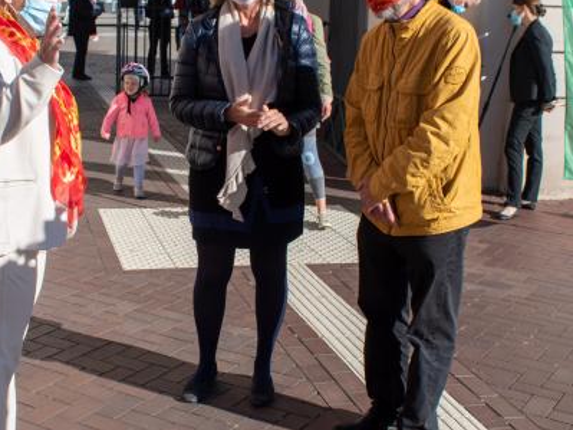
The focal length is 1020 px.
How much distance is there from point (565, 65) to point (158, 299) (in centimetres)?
426

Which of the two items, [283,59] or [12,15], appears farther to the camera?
[283,59]

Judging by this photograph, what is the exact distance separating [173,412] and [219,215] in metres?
0.94

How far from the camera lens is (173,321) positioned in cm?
594

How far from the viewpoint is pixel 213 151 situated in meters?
4.54

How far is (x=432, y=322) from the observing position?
13.4ft

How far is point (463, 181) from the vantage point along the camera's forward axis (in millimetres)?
4037

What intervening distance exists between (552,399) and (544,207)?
4.56 meters

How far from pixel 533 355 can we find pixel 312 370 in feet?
4.26

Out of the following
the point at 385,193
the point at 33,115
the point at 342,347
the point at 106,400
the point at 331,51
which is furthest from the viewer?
the point at 331,51

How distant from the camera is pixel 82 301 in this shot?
6217 mm

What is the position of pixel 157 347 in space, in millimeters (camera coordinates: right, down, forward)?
(-700, 716, 5503)

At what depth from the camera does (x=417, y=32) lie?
13.0 ft

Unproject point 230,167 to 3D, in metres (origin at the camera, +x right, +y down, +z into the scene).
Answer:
(-0.24, -0.21, 4.47)

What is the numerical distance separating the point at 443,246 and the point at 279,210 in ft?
2.85

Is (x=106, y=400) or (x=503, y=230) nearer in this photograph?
(x=106, y=400)

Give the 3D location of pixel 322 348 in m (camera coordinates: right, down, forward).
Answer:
(0.19, 0.73, 5.59)

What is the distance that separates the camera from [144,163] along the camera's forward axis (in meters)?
9.08

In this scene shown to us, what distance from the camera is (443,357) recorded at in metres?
4.17

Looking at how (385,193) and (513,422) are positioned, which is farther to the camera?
(513,422)

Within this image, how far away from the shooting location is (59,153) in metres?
3.60

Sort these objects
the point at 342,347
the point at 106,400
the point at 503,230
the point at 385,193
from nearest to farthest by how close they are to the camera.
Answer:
the point at 385,193, the point at 106,400, the point at 342,347, the point at 503,230

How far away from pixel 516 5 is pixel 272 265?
524cm
